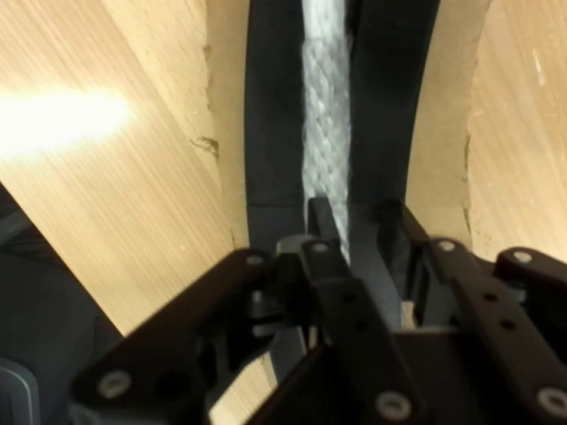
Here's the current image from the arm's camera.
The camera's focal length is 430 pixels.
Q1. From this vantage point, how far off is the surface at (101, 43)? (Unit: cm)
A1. ~23.4 cm

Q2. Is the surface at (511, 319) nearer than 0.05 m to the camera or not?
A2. no

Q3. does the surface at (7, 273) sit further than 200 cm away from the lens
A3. no

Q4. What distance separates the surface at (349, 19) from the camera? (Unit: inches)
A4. ~5.6 in

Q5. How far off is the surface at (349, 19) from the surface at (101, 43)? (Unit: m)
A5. ~0.155 m

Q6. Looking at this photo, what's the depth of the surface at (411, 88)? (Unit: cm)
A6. ~15.0 cm

